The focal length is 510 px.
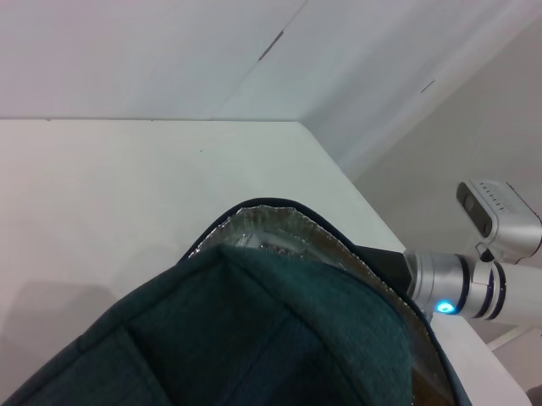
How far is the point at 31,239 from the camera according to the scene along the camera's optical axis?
1.236ft

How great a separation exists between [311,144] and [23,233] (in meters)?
0.580

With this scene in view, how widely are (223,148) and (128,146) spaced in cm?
15.9

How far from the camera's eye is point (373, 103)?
1024 mm

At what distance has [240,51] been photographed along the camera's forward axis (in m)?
0.552

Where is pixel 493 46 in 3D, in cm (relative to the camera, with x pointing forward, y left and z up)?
(123.7, -54.0, 38.0)

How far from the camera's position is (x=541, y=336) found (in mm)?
1415

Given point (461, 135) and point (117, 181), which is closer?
point (117, 181)

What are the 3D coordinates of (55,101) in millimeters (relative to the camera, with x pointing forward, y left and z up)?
(450, 182, 91)

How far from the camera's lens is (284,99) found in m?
0.745

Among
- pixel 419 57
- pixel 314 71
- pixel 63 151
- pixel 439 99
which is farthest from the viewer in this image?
pixel 439 99

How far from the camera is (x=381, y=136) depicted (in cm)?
131.8

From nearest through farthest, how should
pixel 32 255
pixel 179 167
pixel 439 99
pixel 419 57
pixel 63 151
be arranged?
pixel 32 255 < pixel 63 151 < pixel 179 167 < pixel 419 57 < pixel 439 99

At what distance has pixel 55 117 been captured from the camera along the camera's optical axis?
1.551ft

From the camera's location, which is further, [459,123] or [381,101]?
[459,123]

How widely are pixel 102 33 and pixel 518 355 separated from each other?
1.442 metres

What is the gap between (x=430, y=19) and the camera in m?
0.811

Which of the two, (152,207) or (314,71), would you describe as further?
(314,71)

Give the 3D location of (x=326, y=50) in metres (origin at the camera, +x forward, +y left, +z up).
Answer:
(0.681, -0.080, 0.204)

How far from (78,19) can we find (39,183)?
0.131 metres

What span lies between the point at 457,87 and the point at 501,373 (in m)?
0.837

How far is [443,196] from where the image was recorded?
57.81 inches

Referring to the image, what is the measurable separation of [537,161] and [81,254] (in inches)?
50.98
